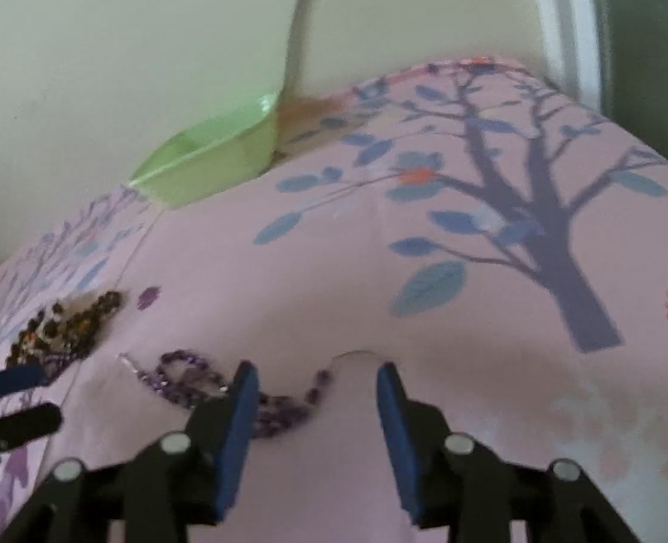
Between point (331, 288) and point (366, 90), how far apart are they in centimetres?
35.0

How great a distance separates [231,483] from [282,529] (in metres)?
0.078

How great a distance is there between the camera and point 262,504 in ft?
0.436

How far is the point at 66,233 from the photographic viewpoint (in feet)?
1.696

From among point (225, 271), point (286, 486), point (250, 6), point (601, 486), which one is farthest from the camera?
point (250, 6)

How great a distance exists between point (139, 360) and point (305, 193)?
18.4 centimetres

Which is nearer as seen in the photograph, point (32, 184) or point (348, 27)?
point (348, 27)

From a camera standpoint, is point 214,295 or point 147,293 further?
point 147,293

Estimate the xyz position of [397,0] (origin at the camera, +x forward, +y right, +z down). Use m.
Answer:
(0.371, 0.084, -0.343)

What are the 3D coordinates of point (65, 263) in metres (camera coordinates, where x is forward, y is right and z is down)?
(0.409, -0.366, -0.015)

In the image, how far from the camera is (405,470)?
0.076 meters

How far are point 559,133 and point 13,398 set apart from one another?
21.59 inches

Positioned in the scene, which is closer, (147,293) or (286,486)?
(286,486)

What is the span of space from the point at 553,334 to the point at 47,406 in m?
0.255

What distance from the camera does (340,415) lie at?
15.4 cm

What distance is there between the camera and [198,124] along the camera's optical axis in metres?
0.469

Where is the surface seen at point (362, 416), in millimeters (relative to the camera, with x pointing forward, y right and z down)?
(151, 13, 62)

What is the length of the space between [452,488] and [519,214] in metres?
0.182

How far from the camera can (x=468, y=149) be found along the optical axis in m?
0.277

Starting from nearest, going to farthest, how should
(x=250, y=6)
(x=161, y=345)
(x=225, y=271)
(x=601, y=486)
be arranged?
(x=601, y=486)
(x=161, y=345)
(x=225, y=271)
(x=250, y=6)

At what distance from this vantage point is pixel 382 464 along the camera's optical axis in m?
0.133

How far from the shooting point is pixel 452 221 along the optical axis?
0.714 feet

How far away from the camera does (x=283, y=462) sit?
0.145 metres
